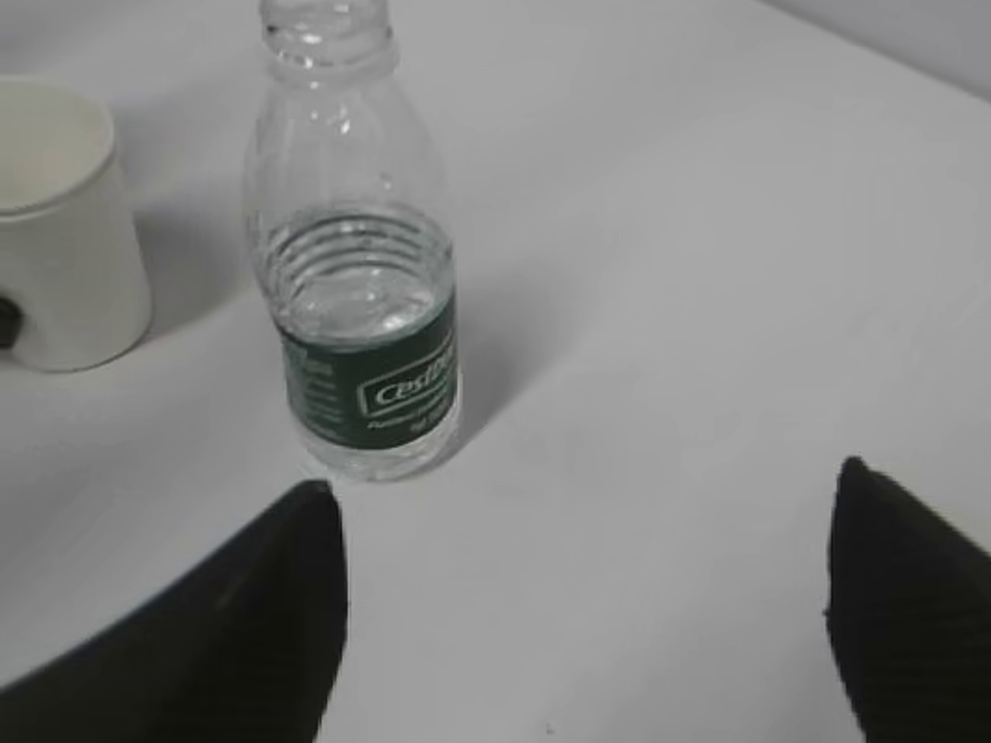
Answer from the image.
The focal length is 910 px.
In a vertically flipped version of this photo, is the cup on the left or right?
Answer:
left
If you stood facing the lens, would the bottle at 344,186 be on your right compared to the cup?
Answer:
no
